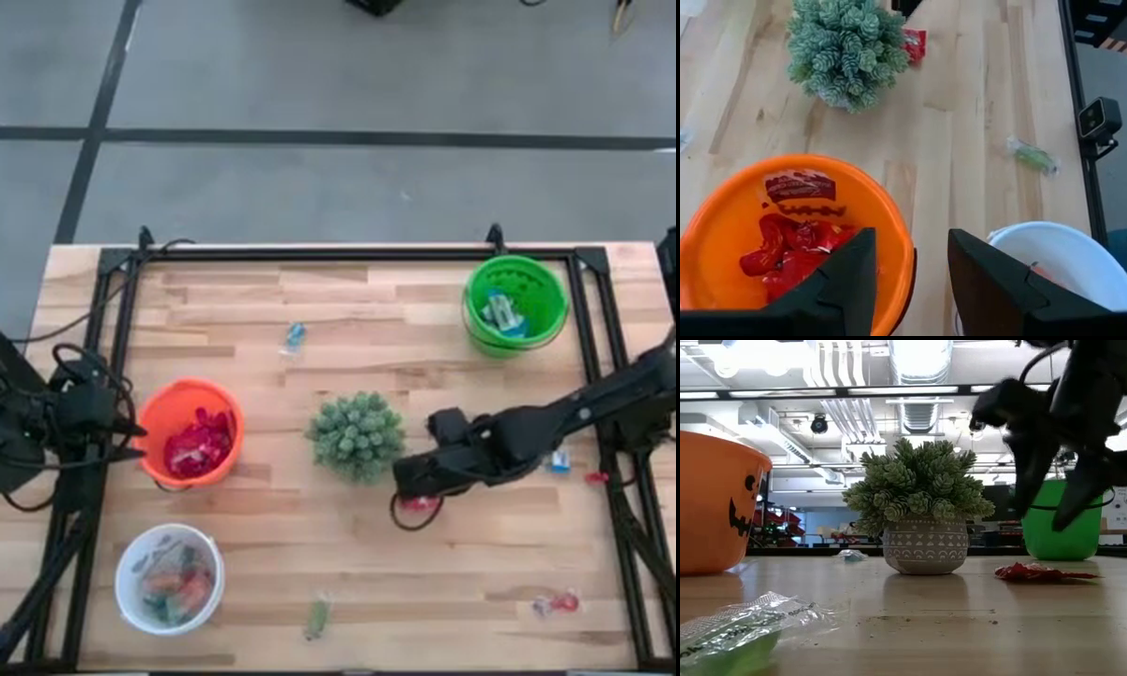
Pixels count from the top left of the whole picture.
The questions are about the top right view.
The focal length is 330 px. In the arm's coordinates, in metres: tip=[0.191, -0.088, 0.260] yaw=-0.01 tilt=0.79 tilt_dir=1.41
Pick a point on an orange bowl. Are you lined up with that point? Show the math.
Orange bowl: pixel (790, 248)
Where the gripper would land if it went straight down: (857, 305)
Gap right in the picture ≈ -0.068 m
Gap up in the picture ≈ 0.045 m
Picture right, in the arm's axes = (cos(yaw), sin(yaw)) = (cos(-0.01), sin(-0.01)) = (1.000, -0.010)
Picture up, in the arm's axes = (-sin(yaw), cos(yaw)) = (0.010, 1.000)
Move = gap right · picture right + gap up · picture up = -0.068 · (1.000, -0.010) + 0.045 · (0.010, 1.000) = (-0.068, 0.046) m
Goal = tip + move = (0.191, -0.088) + (-0.068, 0.046) = (0.123, -0.042) m
Length of the move = √((-0.068)² + 0.046²) = 0.082 m
Lined up (within 0.02 m)? 0.082 ≥ 0.02, so no
